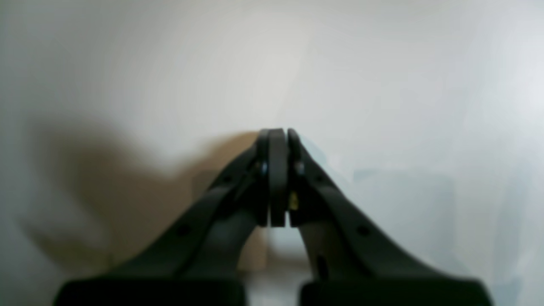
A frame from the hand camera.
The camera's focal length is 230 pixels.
Q1. Is pixel (259,49) nearer than 2 in to the camera or not? Return a boolean.
A1. false

Q2. Tell me the distance between the camera and pixel (535,273). Report lengths in inches. Tell me briefly.
A2. The camera's distance to pixel (535,273) comes out to 4.3 in.

Q3. Find the real distance, not the image one, between pixel (126,181) and pixel (331,34). Report lengths in inches. Tell me briefly.
A3. The 3D distance between pixel (126,181) and pixel (331,34) comes to 6.3 in.

Q4. What depth does the camera see pixel (331,34) at, in inches? Use a full sentence.
A4. Seen from the camera, pixel (331,34) lies at a depth of 4.4 in.

Q5. Say the depth of pixel (126,181). Report lengths in inches. Use a full sentence.
A5. Seen from the camera, pixel (126,181) lies at a depth of 6.3 in.

Q6. Can you tell how far pixel (447,227) is from the camera, in inches? Tell me briefly.
A6. The distance between the lens and pixel (447,227) is 4.6 in.

Q7. I need the actual distance from pixel (259,49) to pixel (93,12), not the on-screen one. Report lengths in inches. Tell me briefly.
A7. Going straight from pixel (259,49) to pixel (93,12) covers 4.2 in.

Q8. Along the viewing direction, how far away is pixel (318,100), in inches? Tell me briefly.
A8. Judging by eye, pixel (318,100) is 4.7 in from the camera.

